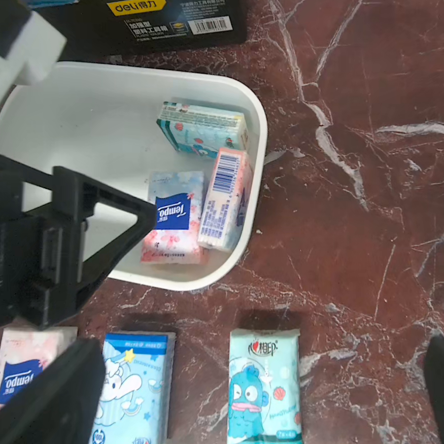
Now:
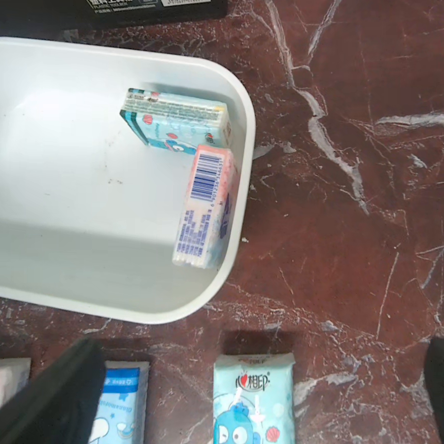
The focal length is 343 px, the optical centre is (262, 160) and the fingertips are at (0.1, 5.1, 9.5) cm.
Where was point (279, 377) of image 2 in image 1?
[286, 345]
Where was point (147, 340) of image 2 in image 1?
[174, 315]
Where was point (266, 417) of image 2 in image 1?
[273, 379]
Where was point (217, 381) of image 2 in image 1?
[233, 347]
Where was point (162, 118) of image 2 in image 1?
[190, 125]
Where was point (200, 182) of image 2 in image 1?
[220, 178]
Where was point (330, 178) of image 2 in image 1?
[334, 179]
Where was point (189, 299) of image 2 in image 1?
[209, 272]
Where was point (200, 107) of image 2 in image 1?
[222, 117]
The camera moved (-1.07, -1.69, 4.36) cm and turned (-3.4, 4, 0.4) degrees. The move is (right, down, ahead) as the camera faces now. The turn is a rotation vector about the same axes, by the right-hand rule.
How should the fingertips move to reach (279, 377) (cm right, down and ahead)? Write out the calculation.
In image 1: (286, 345)
Lens distortion: small
Without the rotation = (286, 345) rotated by (3.4, -4, -0.4) degrees = (263, 319)
Disparity in y = 319 − 377 = -58 px
Pixels from centre = 319 − 160 = 159 px
Depth = (focal length × move down − pixels from centre × move ahead) ÷ disparity = (343 × (-1.69) − 159 × 4.36) ÷ (-58) = (-579.67 − 693.24) ÷ (-58) = -1272.91 ÷ (-58) = 21.9 cm
Right of the camera ≈ 1.1 cm
Down from the camera ≈ 13.0 cm
Offset = (right, down, depth) − fingertips = (1.1, 13.0, 21.9) − (0.1, 5.1, 9.5) = (1.0, 7.9, 12.4) cm
Would the fingertips close on that exact spot? no
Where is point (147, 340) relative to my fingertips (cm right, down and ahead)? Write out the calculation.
In image 1: (174, 315)
Lens distortion: small
Without the rotation = (174, 315) rotated by (3.4, -4, -0.4) degrees = (152, 295)
Disparity in y = 295 − 340 = -45 px
Pixels from centre = 295 − 160 = 135 px
Depth = (focal length × move down − pixels from centre × move ahead) ÷ disparity = (343 × (-1.69) − 135 × 4.36) ÷ (-45) = (-579.67 − 588.6) ÷ (-45) = -1168.27 ÷ (-45) = 26.0 cm
Right of the camera ≈ -8.7 cm
Down from the camera ≈ 12.8 cm
Offset = (right, down, depth) − fingertips = (-8.7, 12.8, 26.0) − (0.1, 5.1, 9.5) = (-8.8, 7.7, 16.5) cm
Would the fingertips close on that exact spot? no
